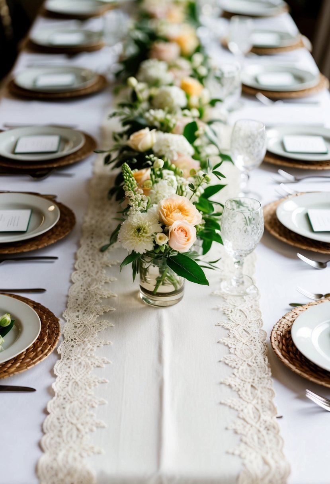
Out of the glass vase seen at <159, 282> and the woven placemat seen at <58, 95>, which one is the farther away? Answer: woven placemat
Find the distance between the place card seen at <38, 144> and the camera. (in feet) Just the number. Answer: 6.9
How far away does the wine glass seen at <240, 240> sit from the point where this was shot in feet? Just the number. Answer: 5.1
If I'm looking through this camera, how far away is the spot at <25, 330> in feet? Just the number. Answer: 4.9
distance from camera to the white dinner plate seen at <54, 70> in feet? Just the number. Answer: 8.6
